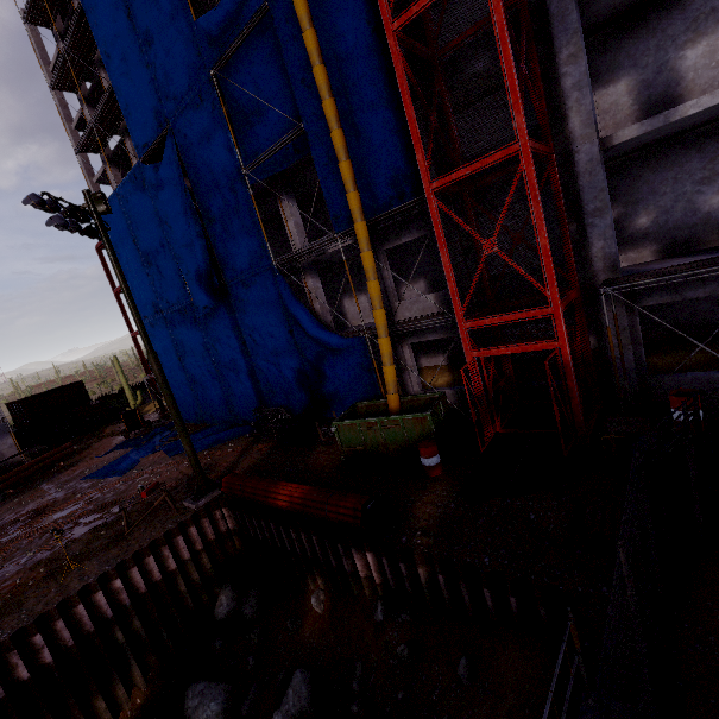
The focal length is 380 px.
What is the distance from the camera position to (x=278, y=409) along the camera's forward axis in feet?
61.8

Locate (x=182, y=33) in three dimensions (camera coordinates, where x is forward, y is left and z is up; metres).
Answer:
(15.95, 7.44, 13.64)

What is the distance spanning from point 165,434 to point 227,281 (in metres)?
13.4

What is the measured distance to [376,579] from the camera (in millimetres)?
9444

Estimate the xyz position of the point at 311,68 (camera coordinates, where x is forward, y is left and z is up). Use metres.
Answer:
(12.49, 1.57, 9.51)

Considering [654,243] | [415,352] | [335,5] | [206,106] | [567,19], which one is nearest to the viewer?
[567,19]

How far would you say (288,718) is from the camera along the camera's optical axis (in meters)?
8.97

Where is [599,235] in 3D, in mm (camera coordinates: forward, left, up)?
(11020, -6856, 3527)

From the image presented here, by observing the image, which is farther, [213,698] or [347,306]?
[347,306]

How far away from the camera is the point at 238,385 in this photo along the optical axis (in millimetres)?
22147

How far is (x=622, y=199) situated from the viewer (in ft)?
45.0

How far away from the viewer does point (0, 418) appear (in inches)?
1009

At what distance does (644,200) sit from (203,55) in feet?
58.5

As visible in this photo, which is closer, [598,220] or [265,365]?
[598,220]

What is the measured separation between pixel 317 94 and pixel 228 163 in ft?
18.7

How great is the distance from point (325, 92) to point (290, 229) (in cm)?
672

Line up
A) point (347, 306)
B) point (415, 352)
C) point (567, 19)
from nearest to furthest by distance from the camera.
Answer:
point (567, 19) → point (415, 352) → point (347, 306)

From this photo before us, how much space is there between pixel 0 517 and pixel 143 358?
693 inches

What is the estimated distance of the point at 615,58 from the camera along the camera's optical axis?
12.7 meters

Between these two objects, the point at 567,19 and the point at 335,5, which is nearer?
the point at 567,19

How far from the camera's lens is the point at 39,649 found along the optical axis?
9.87m

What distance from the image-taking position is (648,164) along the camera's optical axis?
13.0 metres

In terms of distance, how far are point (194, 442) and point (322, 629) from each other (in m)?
14.0
